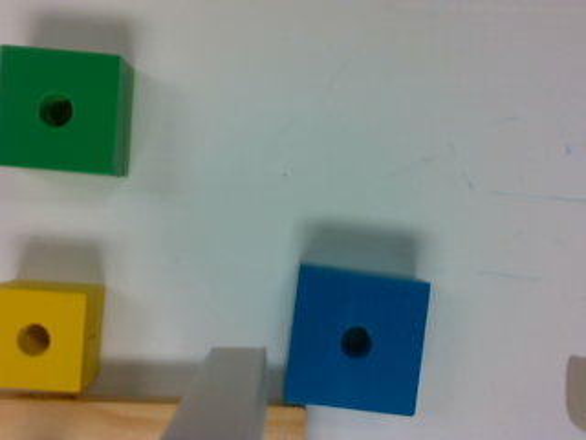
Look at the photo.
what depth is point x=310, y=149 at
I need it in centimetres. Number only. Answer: 31.4
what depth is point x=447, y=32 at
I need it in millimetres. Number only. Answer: 316
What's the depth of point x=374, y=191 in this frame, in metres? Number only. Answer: 0.317
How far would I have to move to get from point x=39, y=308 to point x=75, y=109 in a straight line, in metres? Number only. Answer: 0.101
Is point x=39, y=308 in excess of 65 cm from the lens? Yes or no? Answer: No.
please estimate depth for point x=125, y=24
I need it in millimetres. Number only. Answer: 309
